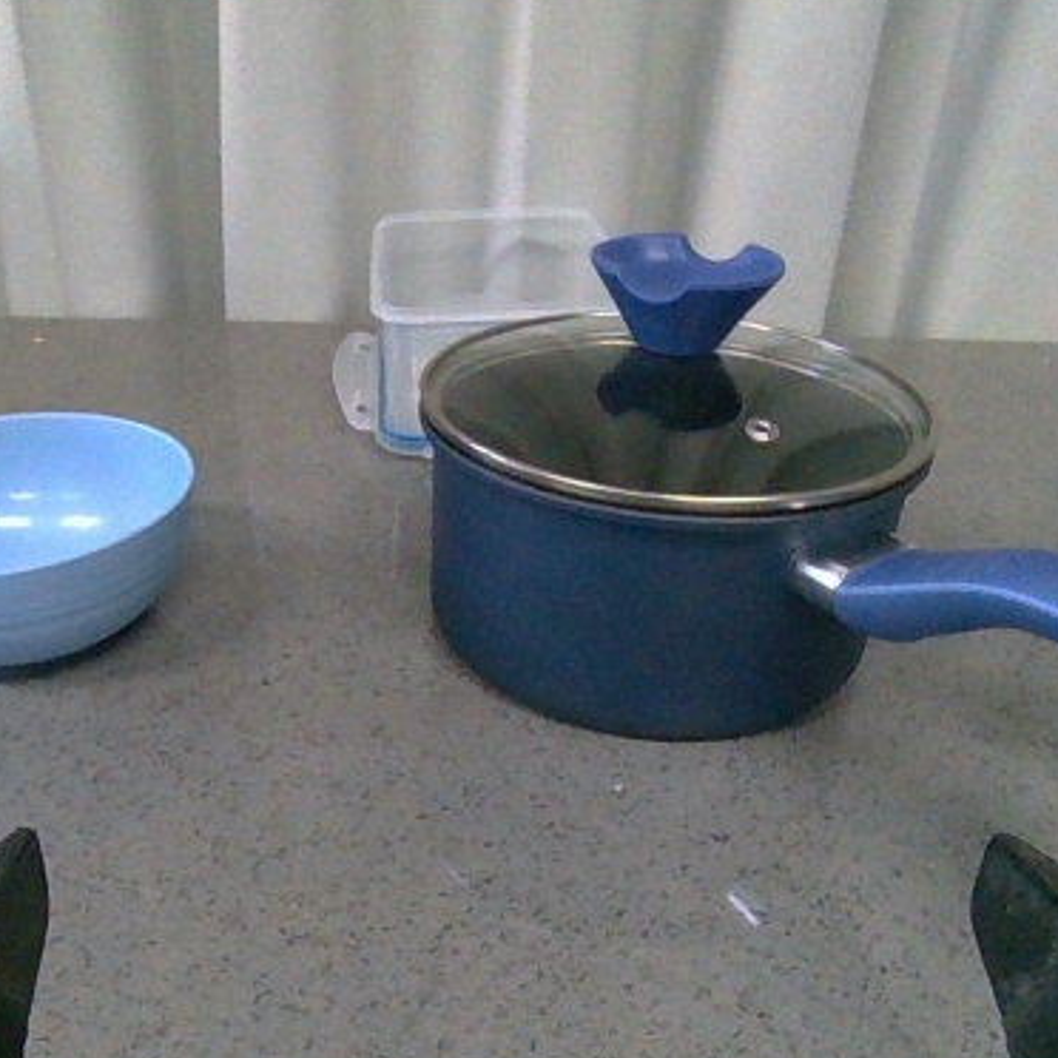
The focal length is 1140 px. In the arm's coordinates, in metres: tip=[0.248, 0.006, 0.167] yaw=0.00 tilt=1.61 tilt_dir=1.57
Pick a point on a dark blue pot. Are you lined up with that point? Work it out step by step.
Dark blue pot: pixel (649, 612)
Spot straight below the gripper: below the image
Error right in the image ≈ 0.064 m
Error up in the image ≈ 0.220 m
Image right, in the arm's axes = (cos(yaw), sin(yaw)) = (cos(0.00), sin(0.00)) = (1.000, 0.000)
Image up, in the arm's axes = (-sin(yaw), cos(yaw)) = (0.000, 1.000)
Move = error right · image right + error up · image up = 0.064 · (1.000, 0.000) + 0.220 · (0.000, 1.000) = (0.064, 0.220) m
Target = tip + move = (0.248, 0.006) + (0.064, 0.220) = (0.312, 0.226) m
Length of the move = √(0.064² + 0.220²) = 0.229 m
Lined up (within 0.02 m)? 0.229 ≥ 0.02, so no
